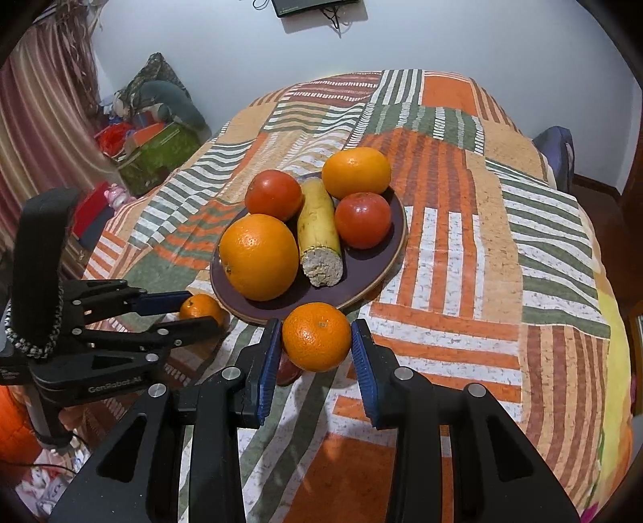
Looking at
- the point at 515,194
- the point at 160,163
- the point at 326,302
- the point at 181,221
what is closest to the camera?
the point at 326,302

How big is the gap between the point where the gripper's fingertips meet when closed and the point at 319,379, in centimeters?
3.8

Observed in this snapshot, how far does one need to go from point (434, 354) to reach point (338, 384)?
64mm

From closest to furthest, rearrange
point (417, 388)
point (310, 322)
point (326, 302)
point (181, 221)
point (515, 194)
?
point (417, 388) → point (310, 322) → point (326, 302) → point (515, 194) → point (181, 221)

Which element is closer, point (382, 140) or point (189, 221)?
point (382, 140)

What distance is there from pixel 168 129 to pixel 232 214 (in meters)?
1.45

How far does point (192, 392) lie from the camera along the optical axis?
2.72 inches

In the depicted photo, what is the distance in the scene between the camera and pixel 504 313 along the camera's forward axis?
140mm

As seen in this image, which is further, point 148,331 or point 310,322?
point 148,331

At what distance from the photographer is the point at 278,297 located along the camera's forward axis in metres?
0.20

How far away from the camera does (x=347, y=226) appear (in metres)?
0.19

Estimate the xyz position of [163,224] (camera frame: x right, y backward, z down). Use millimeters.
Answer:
(-226, -321, -63)

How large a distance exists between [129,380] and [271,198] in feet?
0.55

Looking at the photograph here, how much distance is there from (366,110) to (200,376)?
0.48m

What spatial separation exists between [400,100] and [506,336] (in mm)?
458

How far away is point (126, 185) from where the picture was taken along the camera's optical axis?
1.30 meters

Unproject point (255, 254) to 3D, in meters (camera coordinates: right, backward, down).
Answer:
(-0.040, -0.167, -0.008)

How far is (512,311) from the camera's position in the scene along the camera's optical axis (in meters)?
0.14

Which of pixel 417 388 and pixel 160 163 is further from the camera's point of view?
pixel 160 163

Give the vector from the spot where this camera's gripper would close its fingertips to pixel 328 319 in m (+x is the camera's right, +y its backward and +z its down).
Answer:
(0.006, 0.017, -0.013)

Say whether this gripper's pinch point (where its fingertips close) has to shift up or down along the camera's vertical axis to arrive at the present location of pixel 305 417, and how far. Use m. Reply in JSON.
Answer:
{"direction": "down", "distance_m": 0.055}

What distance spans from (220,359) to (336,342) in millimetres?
114

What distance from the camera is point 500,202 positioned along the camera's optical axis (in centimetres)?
20.1

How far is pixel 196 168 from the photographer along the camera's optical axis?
1.371ft

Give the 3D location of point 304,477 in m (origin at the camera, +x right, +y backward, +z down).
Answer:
(-0.006, -0.102, 0.118)

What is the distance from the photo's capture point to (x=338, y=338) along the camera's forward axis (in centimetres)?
10.8

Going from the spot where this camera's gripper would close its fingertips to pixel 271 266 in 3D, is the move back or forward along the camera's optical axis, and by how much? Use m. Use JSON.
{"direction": "forward", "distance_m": 0.040}
